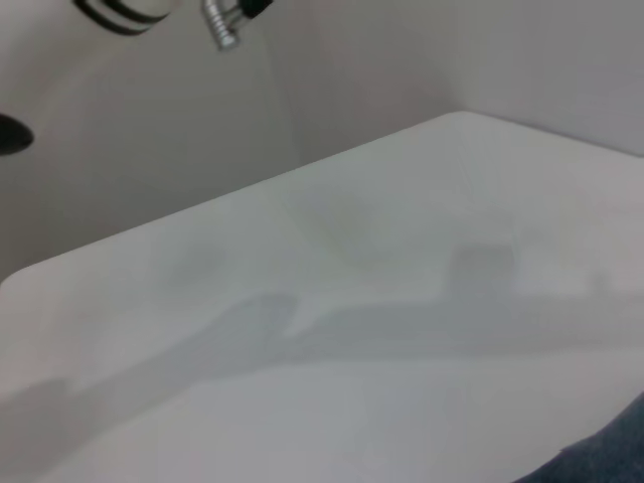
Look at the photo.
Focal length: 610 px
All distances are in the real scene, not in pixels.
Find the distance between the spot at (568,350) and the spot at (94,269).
47.1 centimetres.

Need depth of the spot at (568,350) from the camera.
35.1 centimetres.

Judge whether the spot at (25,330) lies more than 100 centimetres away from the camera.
No.

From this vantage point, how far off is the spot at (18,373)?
47.4 centimetres.

